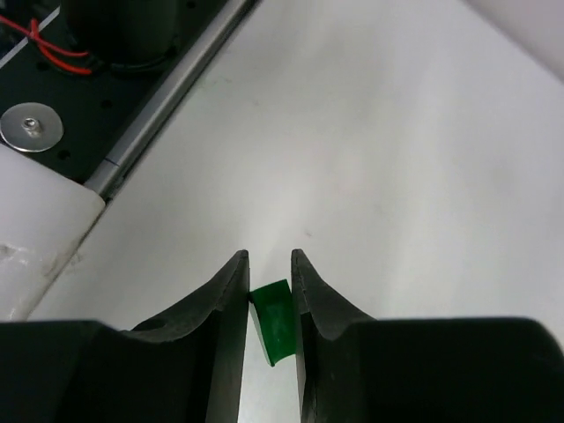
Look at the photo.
camera depth of the single green lego near (274,322)	13.7 centimetres
farther object (the spot at (345,70) | the spot at (16,104))	the spot at (345,70)
the spot at (60,234) range from camera	18.9 centimetres
